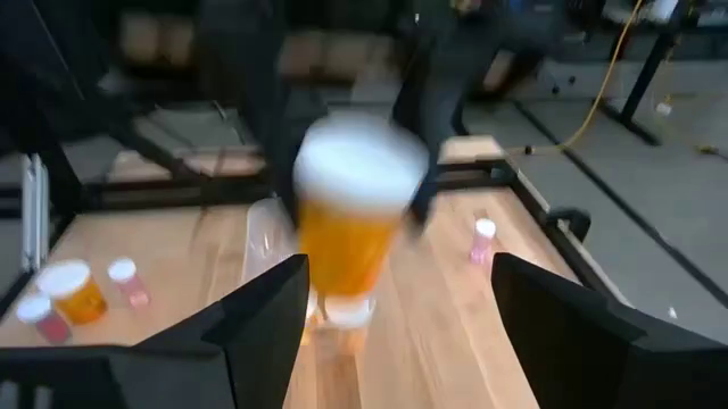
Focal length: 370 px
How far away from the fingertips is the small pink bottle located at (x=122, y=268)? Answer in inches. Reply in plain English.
The small pink bottle located at (x=122, y=268) lies roughly 17.0in from the fingertips.
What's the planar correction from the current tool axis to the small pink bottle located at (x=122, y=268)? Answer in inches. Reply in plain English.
In the gripper's frame, pointing the fingers straight at the small pink bottle located at (x=122, y=268) calls for a shift of 11.7in to the left and 6.4in down.
